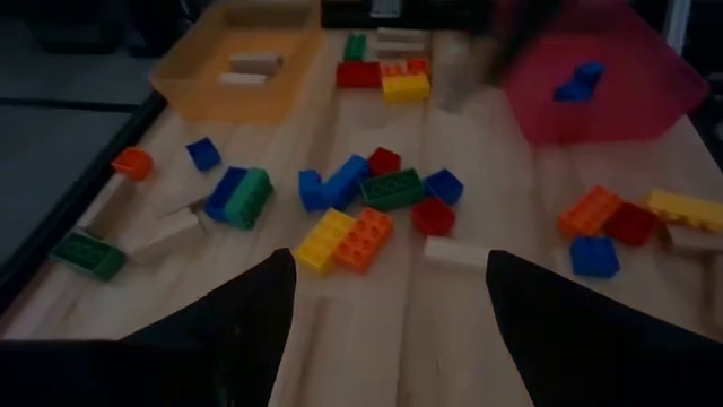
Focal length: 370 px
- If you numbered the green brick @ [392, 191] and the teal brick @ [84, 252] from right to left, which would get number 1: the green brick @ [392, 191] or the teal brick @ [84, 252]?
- The green brick.
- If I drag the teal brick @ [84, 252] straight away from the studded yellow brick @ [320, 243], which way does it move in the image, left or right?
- Left.
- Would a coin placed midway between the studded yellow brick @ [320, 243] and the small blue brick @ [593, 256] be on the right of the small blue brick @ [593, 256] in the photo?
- No.
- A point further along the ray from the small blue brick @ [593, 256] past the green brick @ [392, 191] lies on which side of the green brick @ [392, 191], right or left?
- Left.
